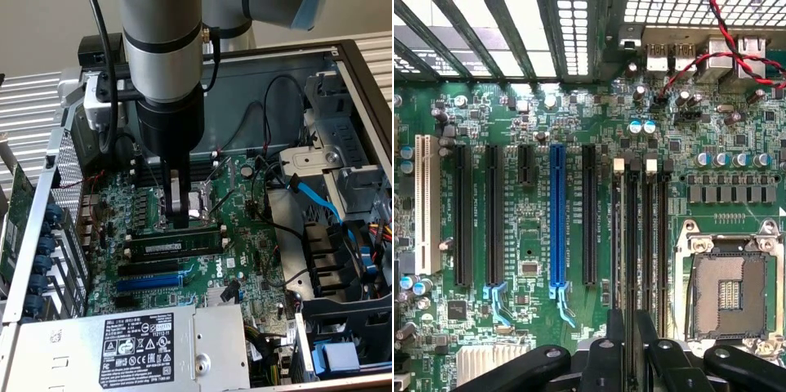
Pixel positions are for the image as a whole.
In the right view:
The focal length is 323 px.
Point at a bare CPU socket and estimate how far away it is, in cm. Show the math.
Position in the image: (729, 294)
Edge pixels: (729, 255), (730, 338)
Apparent span = √((730 - 729)² + (338 - 255)²) = 83 px
True span ≈ 5.7 cm
Depth = focal length × true span / apparent span = 323 × 5.7 / 83 = 22.2 cm
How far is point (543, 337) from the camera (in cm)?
21.3
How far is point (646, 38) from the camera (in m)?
0.192
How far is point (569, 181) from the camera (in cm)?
21.4
